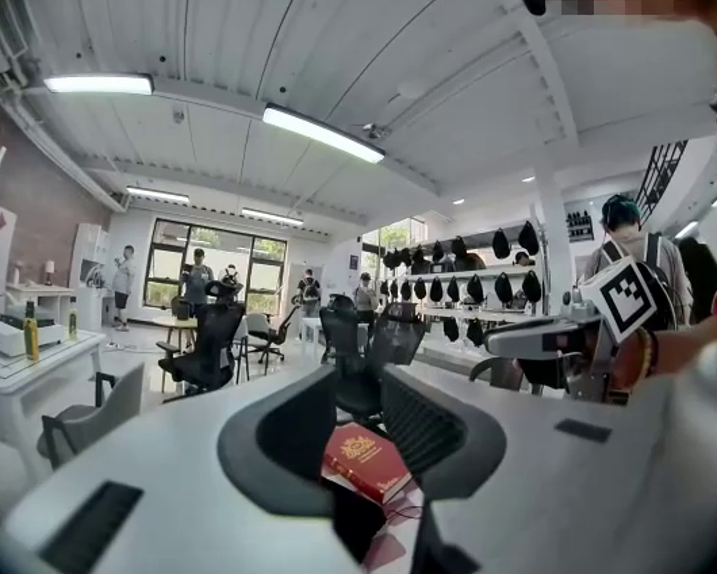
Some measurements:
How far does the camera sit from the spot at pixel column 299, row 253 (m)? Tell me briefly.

I'd say 4.64 metres.

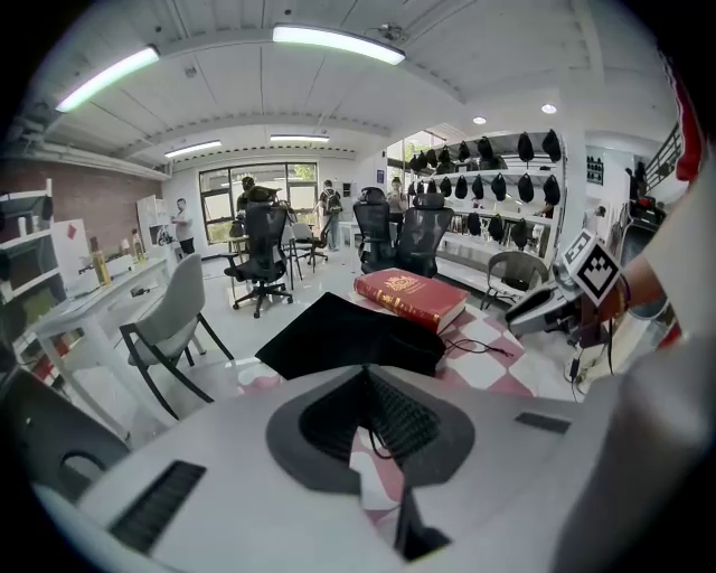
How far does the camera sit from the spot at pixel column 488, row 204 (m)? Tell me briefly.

I'd say 1.61 metres.

